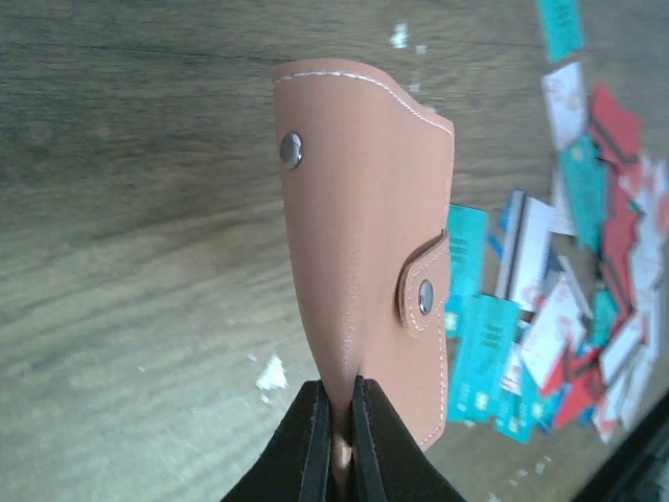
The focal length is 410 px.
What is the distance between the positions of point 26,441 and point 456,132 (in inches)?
10.35

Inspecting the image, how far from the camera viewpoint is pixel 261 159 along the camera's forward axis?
187 mm

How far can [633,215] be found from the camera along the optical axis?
41.8cm

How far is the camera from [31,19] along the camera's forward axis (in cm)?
13.7

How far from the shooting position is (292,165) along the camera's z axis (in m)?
0.073

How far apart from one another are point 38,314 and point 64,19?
104 mm

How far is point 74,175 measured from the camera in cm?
14.7

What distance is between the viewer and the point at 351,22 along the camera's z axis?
0.210 meters

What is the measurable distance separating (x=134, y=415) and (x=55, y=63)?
0.135 m

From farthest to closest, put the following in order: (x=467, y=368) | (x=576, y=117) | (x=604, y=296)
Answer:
(x=604, y=296) → (x=576, y=117) → (x=467, y=368)

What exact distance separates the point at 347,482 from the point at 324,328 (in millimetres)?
30

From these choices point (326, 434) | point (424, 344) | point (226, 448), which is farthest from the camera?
point (226, 448)

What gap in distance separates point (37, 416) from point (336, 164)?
0.150 meters

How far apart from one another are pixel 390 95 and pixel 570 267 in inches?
13.26

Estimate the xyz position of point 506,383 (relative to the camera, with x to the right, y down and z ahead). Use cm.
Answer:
(12.8, 9.8, 31.0)

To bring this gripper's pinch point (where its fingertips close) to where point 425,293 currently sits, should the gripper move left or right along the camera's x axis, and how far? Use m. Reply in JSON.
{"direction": "right", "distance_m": 0.021}

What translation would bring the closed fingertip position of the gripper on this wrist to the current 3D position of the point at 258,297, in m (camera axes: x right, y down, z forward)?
(-0.038, -0.015, 0.096)

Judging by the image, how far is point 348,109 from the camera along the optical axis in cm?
7.3

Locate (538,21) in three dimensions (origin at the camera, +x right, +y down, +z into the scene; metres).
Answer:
(0.150, -0.175, 0.304)

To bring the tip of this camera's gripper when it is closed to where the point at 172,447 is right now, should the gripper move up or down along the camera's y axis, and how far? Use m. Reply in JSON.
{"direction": "down", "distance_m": 0.048}

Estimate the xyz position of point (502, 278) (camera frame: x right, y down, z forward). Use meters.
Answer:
(0.120, 0.018, 0.299)

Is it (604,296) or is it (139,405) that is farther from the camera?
(604,296)

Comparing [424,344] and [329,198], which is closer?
[329,198]

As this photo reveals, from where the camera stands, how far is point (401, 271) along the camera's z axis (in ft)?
0.306

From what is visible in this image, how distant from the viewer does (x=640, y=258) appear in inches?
17.04

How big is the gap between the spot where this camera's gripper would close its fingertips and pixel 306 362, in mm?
117

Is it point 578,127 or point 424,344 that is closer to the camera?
point 424,344
